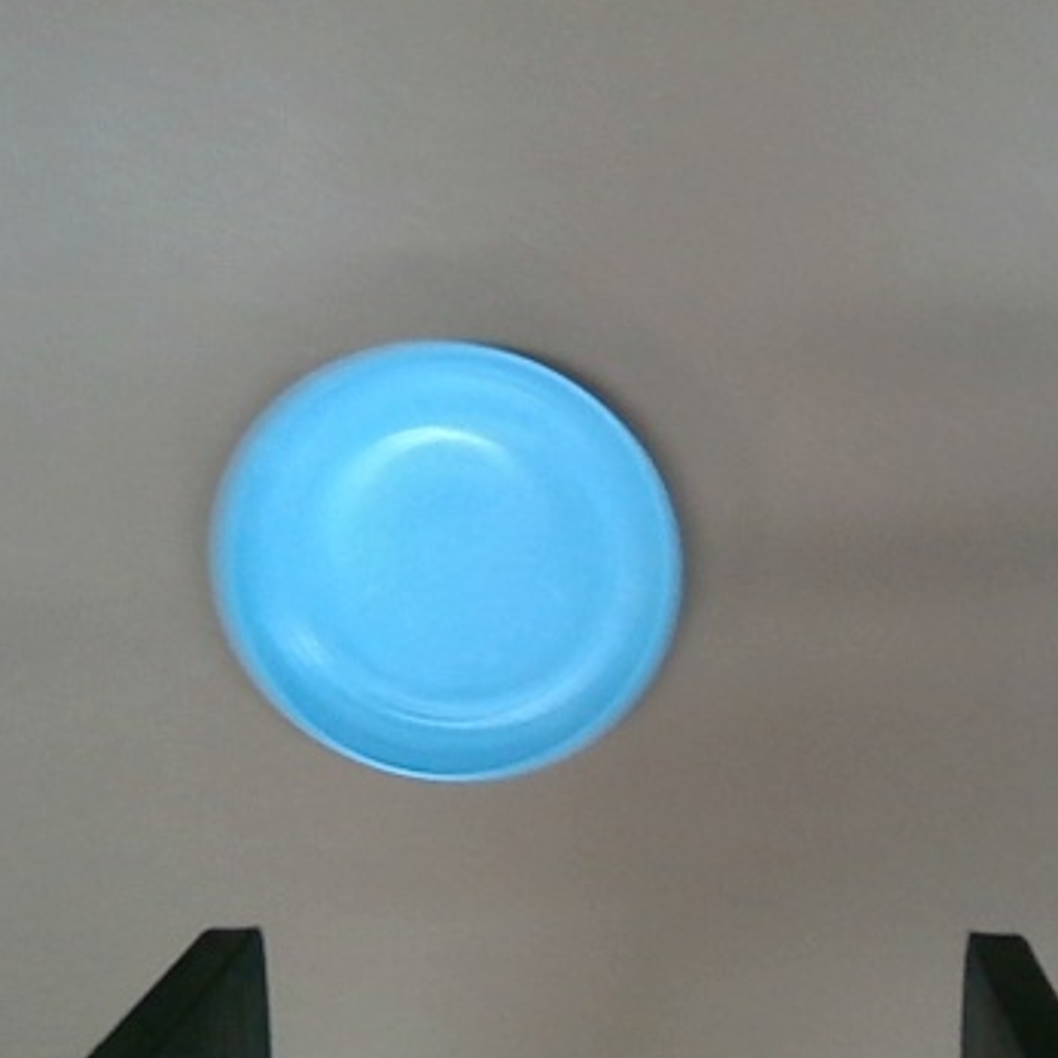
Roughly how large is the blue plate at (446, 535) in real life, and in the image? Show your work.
Actual span: about 20.3 cm
Edge pixels: (211, 561), (678, 561)
Span in pixels = 678 - 211 = 467 px
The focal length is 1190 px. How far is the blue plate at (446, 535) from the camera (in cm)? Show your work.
Depth = focal length * actual span / span in pixels = 1190 * 20.3 / 467 = 51.7 cm
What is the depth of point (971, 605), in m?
0.571
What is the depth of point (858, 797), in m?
0.592
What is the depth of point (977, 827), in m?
0.602
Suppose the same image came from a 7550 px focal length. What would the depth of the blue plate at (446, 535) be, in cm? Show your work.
Depth = focal length * actual span / span in pixels = 7550 * 20.3 / 467 = 328.2 cm
